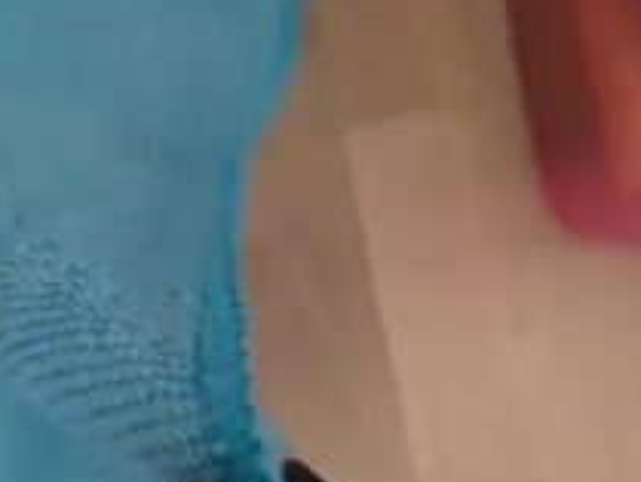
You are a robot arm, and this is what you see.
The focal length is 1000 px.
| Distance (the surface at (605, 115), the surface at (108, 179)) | 12 cm |
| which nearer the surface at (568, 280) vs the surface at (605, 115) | The surface at (605, 115) |
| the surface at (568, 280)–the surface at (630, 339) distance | 3 cm |
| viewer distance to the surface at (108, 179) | 22 cm |
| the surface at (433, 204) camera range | 27 cm |
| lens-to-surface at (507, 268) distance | 28 cm |
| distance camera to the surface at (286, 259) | 25 cm |
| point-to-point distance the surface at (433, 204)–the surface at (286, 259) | 5 cm |
